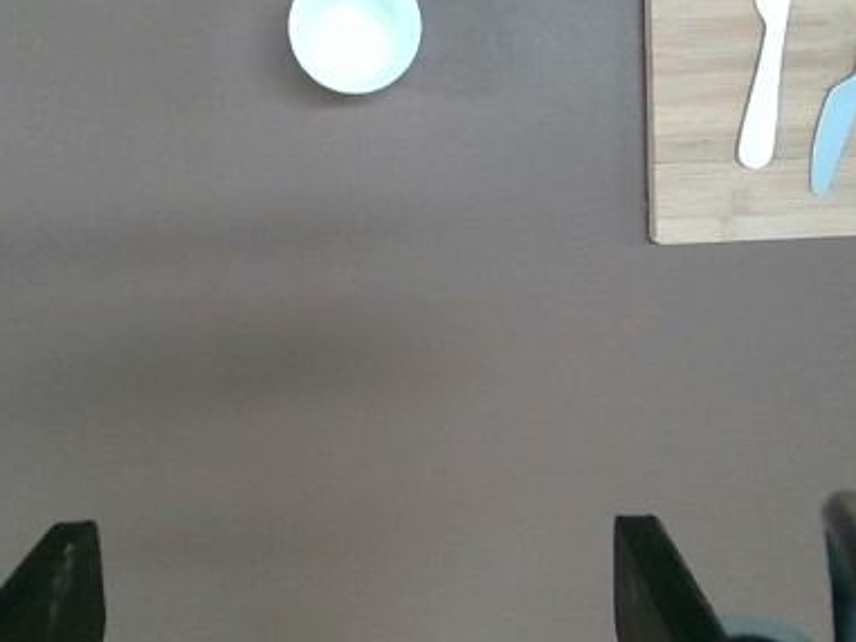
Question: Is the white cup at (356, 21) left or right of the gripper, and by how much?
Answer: Probably 2.3 centimeters to the left.

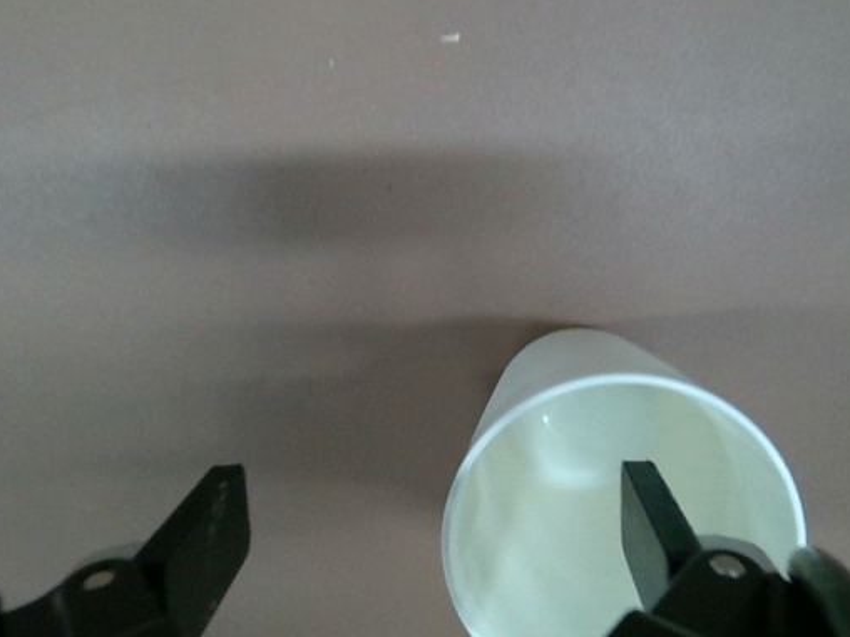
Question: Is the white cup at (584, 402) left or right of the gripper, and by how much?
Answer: Probably 4.7 centimeters to the right.

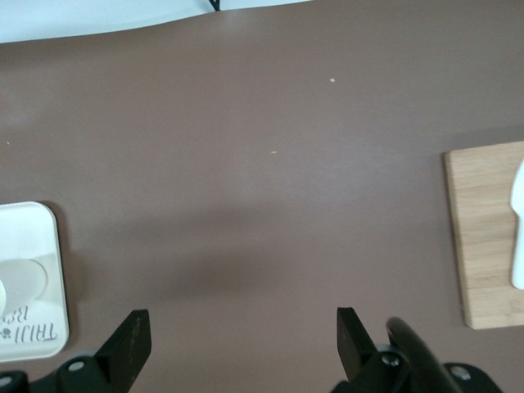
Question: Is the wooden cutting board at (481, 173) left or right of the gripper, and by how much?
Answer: Probably 29.7 centimeters to the right.

